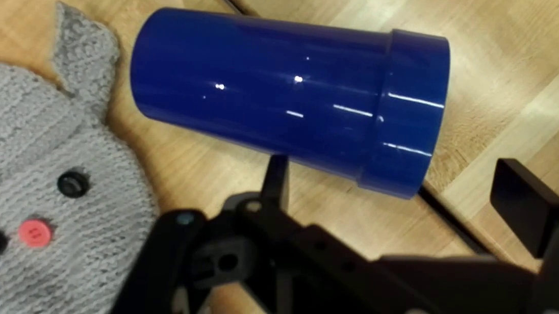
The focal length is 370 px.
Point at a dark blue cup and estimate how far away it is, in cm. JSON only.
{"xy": [284, 94], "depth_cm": 17.1}
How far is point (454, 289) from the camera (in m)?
0.085
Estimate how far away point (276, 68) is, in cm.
17.2
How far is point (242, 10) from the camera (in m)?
0.254
